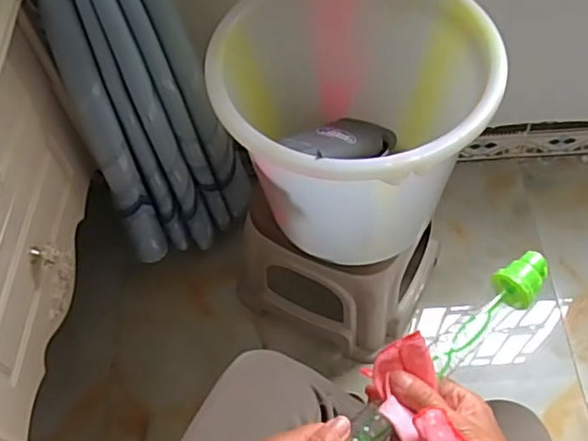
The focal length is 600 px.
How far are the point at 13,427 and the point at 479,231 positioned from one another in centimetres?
81.9

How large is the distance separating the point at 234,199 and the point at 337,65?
0.341m

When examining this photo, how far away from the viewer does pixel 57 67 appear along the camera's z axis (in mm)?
735

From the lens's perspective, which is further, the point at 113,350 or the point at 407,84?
the point at 113,350

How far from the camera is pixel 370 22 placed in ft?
2.521

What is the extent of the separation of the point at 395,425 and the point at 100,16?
0.536 metres

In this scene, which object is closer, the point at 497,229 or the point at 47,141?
the point at 47,141

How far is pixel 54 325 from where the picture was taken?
811 millimetres

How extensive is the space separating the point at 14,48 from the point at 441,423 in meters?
0.589

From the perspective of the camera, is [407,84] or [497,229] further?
[497,229]

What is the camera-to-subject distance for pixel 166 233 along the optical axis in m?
1.044

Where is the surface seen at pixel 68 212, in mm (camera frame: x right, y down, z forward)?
(-312, -11, 856)

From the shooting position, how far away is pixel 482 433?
36.9 centimetres

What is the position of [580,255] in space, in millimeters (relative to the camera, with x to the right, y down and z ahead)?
(521, 64, 1067)

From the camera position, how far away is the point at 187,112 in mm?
865

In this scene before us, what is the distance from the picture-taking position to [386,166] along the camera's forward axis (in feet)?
1.895

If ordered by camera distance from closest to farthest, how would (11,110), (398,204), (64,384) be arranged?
(11,110)
(398,204)
(64,384)

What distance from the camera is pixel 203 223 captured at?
1.043m

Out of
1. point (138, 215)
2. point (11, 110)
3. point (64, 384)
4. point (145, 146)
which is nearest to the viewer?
point (11, 110)

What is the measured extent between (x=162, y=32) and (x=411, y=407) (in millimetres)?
564

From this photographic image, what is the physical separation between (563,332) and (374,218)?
46.2cm

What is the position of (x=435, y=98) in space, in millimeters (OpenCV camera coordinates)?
(187, -161, 793)

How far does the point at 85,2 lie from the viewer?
0.660 meters
